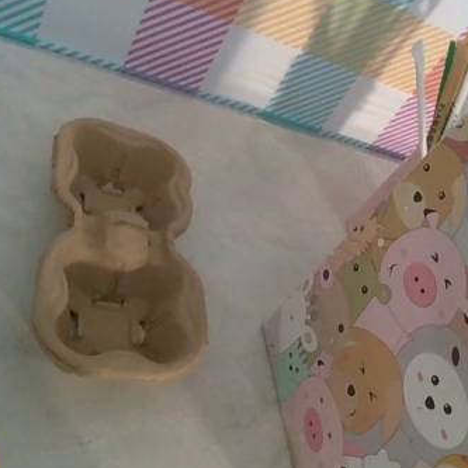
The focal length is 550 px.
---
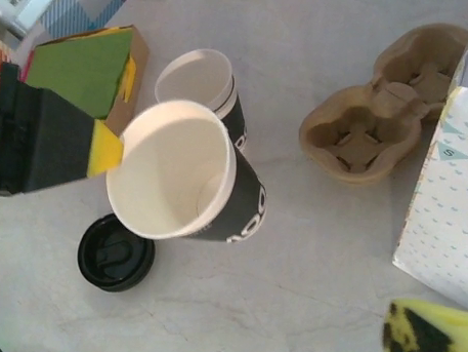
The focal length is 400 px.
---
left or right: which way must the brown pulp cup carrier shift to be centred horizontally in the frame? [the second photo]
left
